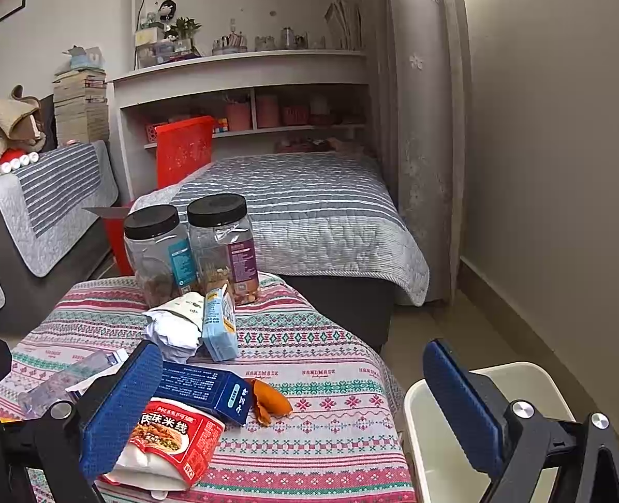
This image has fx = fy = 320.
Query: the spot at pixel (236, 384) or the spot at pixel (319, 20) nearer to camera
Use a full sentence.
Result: Comparing the spot at pixel (236, 384) with the spot at pixel (319, 20), the nearer to the camera is the spot at pixel (236, 384).
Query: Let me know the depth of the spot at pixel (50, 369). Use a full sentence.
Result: Seen from the camera, the spot at pixel (50, 369) lies at a depth of 13.6 in.
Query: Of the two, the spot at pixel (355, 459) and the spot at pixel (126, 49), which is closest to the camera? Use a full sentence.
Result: Of the spot at pixel (355, 459) and the spot at pixel (126, 49), the shallower in depth is the spot at pixel (355, 459).
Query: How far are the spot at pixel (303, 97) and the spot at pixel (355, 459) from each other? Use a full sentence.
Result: The spot at pixel (303, 97) and the spot at pixel (355, 459) sit about 51.8 in from each other.
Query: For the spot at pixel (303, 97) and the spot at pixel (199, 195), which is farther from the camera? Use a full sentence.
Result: Of the spot at pixel (303, 97) and the spot at pixel (199, 195), the camera is farther from the spot at pixel (303, 97).
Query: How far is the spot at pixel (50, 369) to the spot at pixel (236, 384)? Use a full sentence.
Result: The 3D distance between the spot at pixel (50, 369) and the spot at pixel (236, 384) comes to 12.5 in.
